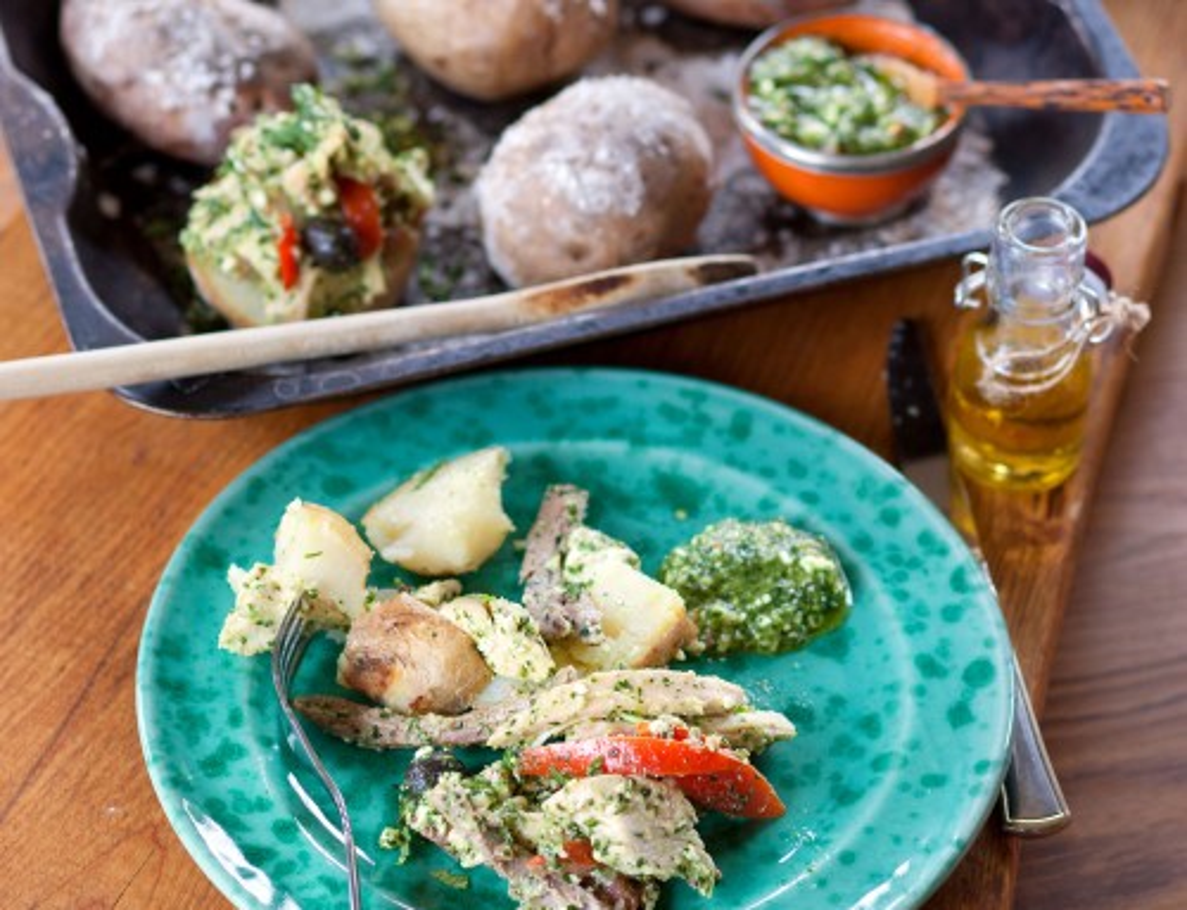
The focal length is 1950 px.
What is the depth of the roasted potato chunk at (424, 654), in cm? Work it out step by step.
Endpoints: (350, 625), (482, 690)
Actual span ≈ 4.6 cm
Apparent span = √((482 − 350)² + (690 − 625)²) = 147 px
Distance = focal length × actual span ÷ apparent span = 1950 × 4.6 ÷ 147 = 61.0 cm
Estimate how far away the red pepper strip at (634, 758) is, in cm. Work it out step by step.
Endpoints: (518, 760), (747, 761)
Actual span ≈ 6.5 cm
Apparent span = √((747 − 518)² + (761 − 760)²) = 229 px
Distance = focal length × actual span ÷ apparent span = 1950 × 6.5 ÷ 229 = 55.3 cm
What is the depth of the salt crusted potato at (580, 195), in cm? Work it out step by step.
Endpoints: (475, 183), (713, 183)
Actual span ≈ 9.1 cm
Apparent span = 713 − 475 = 238 px
Distance = focal length × actual span ÷ apparent span = 1950 × 9.1 ÷ 238 = 74.6 cm
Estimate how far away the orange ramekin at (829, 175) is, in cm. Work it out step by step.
Endpoints: (733, 112), (966, 112)
Actual span ≈ 9.4 cm
Apparent span = 966 − 733 = 233 px
Distance = focal length × actual span ÷ apparent span = 1950 × 9.4 ÷ 233 = 78.7 cm
